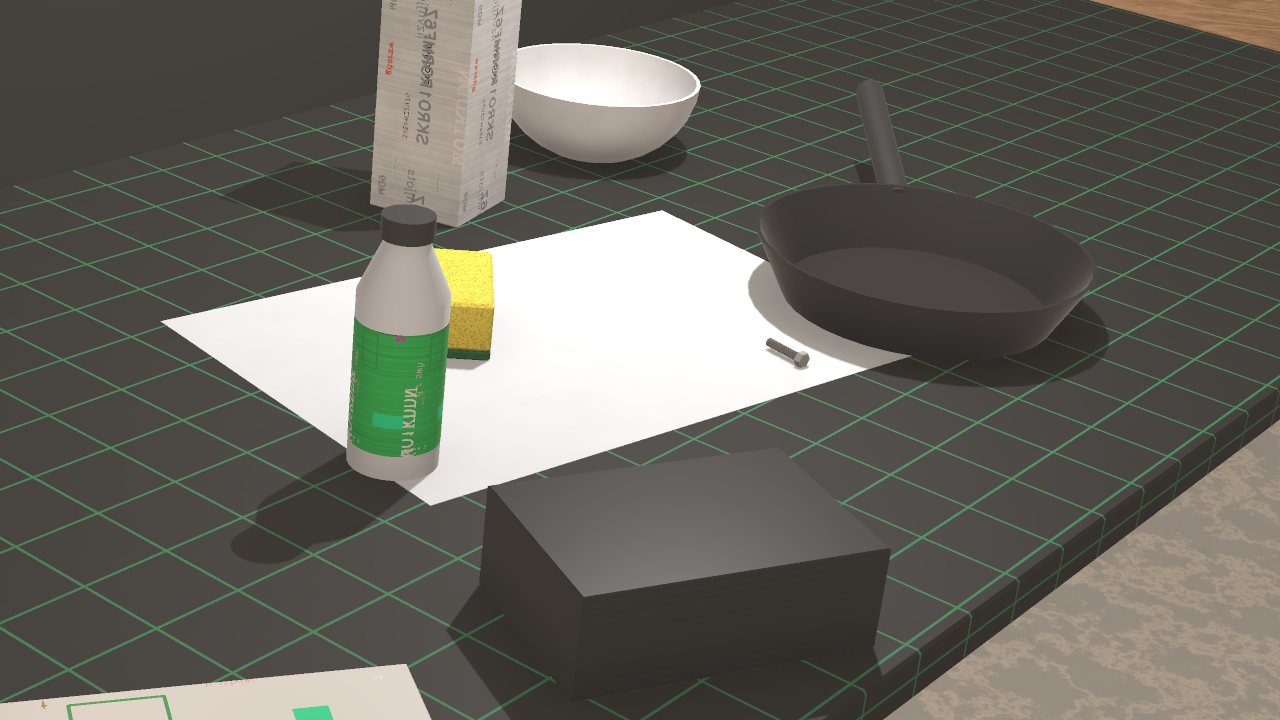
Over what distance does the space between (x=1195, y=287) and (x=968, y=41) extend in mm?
633

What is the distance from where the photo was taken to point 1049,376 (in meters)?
1.45

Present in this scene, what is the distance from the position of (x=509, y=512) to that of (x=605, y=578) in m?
0.07

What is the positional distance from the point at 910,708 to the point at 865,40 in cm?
73.6

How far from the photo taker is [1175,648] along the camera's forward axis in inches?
100.62

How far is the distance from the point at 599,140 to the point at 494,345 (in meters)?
0.34

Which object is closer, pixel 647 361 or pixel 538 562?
pixel 538 562

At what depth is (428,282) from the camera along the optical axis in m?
1.18

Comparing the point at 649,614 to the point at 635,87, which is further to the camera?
the point at 635,87

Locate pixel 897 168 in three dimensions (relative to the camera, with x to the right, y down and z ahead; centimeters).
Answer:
(19.5, -14.5, 164.9)

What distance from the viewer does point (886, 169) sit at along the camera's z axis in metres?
1.65

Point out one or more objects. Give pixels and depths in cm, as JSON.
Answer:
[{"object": "bowl", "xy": [604, 86], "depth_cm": 181.9}, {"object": "bolt", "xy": [789, 352], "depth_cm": 141.9}]

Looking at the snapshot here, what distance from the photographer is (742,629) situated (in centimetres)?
106.0

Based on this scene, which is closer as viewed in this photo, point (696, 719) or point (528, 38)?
point (696, 719)

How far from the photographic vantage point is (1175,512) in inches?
113.36

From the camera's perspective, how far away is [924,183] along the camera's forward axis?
1777 mm

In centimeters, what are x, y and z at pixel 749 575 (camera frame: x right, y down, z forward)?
(5.3, 10.4, 104.7)

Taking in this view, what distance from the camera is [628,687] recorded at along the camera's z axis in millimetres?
1042
